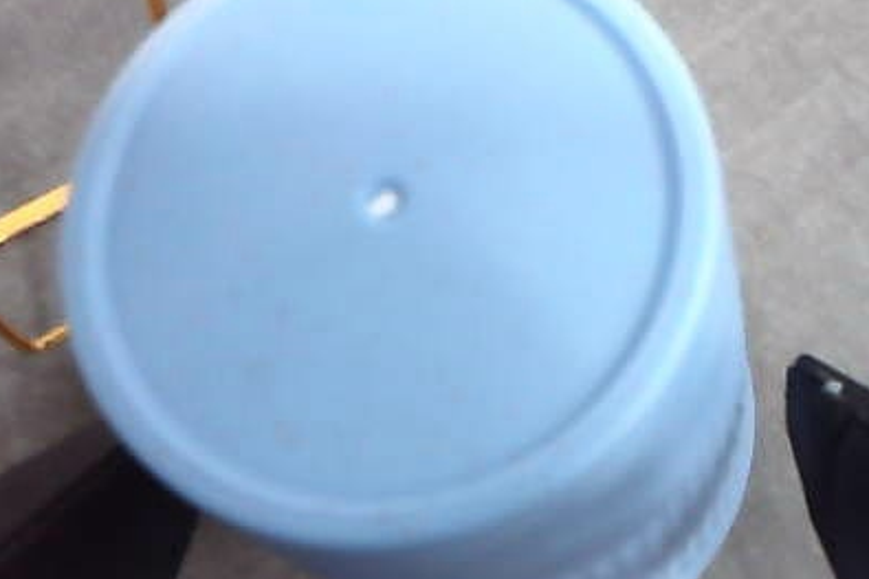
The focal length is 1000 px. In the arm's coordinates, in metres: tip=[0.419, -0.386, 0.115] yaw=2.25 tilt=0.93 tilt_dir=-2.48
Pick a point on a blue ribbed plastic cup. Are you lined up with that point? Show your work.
Blue ribbed plastic cup: at (401, 263)
Going straight down, the gripper lands at: (502, 395)
Offset right in the picture ≈ -0.009 m
Offset up in the picture ≈ -0.012 m, ignoring height (the point only appears above the landing spot because of the viewpoint)
Picture right, in the arm's axes = (cos(yaw), sin(yaw)) = (cos(2.25), sin(2.25)) = (-0.628, 0.778)
Picture up, in the arm's axes = (-sin(yaw), cos(yaw)) = (-0.778, -0.628)
Move = offset right · picture right + offset up · picture up = -0.009 · (-0.628, 0.778) + (-0.012) · (-0.778, -0.628) = (0.015, 0.001) m
Goal = tip + move = (0.419, -0.386) + (0.015, 0.001) = (0.434, -0.385) m
Distance to move = √(0.015² + 0.001²) = 0.015 m
Lined up (within 0.02 m)? 0.015 < 0.02, so yes
